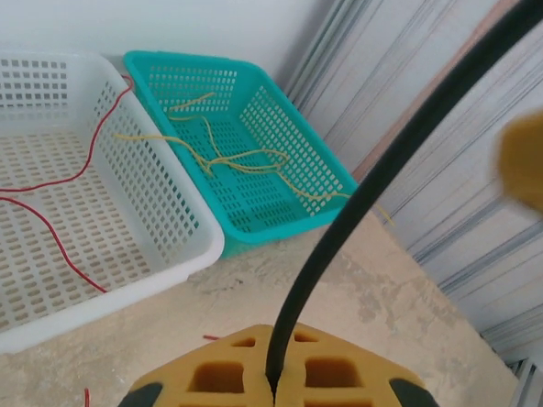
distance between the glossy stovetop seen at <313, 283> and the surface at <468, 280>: No glossy stovetop in view
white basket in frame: True
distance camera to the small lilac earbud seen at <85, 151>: Not visible
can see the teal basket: True
